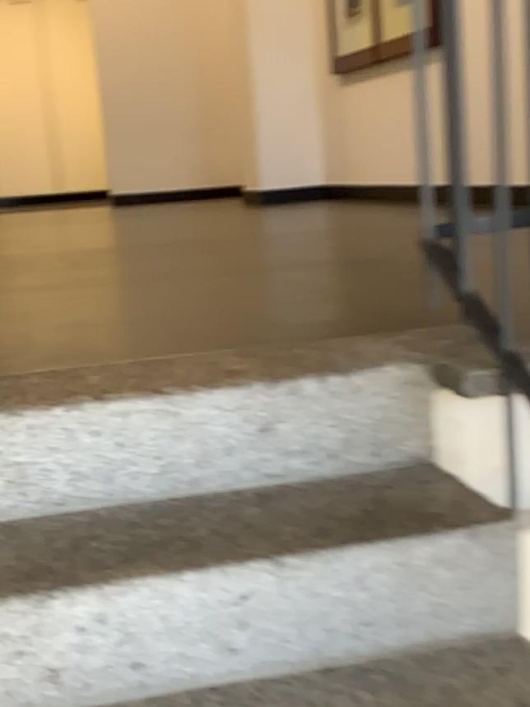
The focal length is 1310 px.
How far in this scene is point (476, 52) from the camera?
1.87 metres

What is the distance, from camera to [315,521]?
171 centimetres

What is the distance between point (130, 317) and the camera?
2.61m

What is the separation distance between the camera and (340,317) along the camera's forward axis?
245cm

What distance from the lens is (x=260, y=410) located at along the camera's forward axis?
1870 mm

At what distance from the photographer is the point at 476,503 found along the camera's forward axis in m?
1.78

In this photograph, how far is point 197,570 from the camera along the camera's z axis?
1563 millimetres

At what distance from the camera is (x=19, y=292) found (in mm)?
3142

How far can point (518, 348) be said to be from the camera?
182 cm

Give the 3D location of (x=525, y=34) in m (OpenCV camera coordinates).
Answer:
(0.37, -0.45, 1.88)
